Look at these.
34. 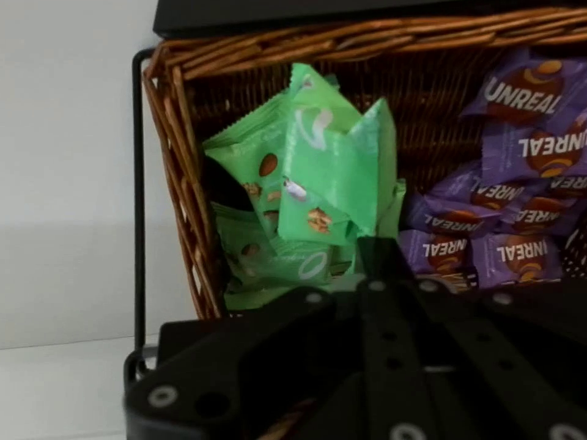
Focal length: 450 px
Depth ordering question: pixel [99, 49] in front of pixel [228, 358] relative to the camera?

No.

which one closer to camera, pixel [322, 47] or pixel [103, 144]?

pixel [322, 47]

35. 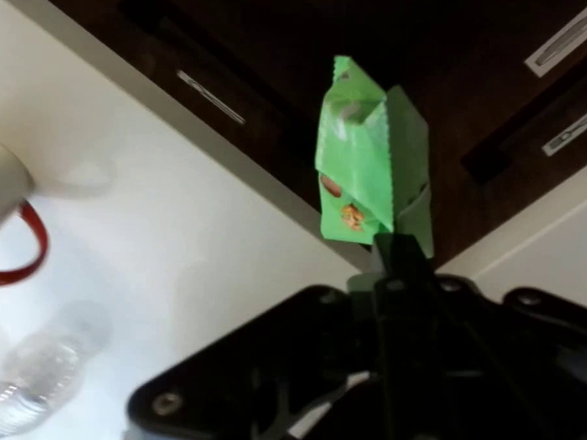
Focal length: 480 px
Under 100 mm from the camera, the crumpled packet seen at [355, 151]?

No.

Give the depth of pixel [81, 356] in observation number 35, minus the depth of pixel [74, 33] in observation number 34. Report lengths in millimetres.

269

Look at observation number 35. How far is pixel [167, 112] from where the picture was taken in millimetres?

349

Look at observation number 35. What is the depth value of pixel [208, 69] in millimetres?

449

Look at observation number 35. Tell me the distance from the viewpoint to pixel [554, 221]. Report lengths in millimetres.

361

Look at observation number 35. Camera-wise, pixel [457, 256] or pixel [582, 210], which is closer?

pixel [582, 210]

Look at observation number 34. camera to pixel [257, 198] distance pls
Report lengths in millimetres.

265

